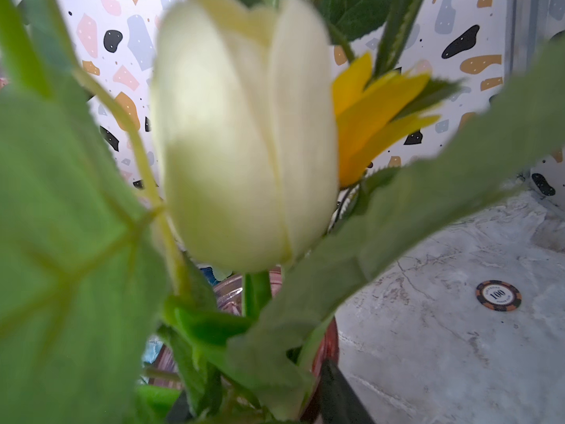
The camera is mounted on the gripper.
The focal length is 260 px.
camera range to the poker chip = 30 cm
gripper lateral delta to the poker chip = right by 26 cm
